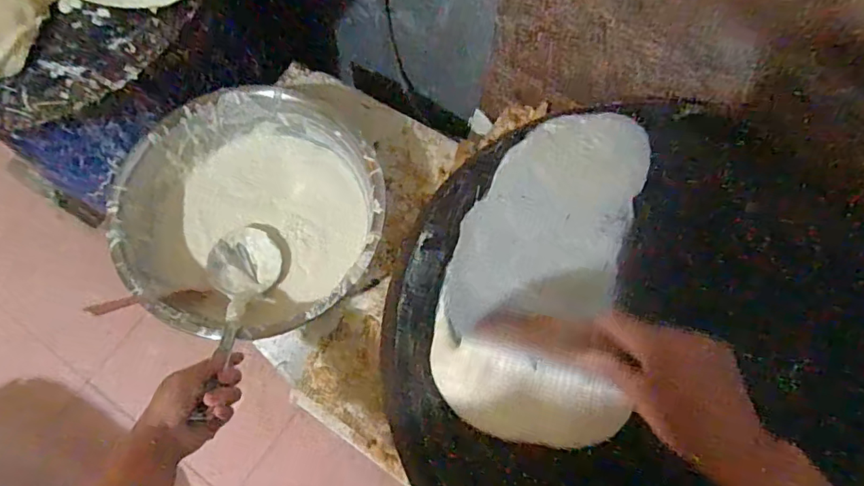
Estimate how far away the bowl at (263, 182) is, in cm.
79.8
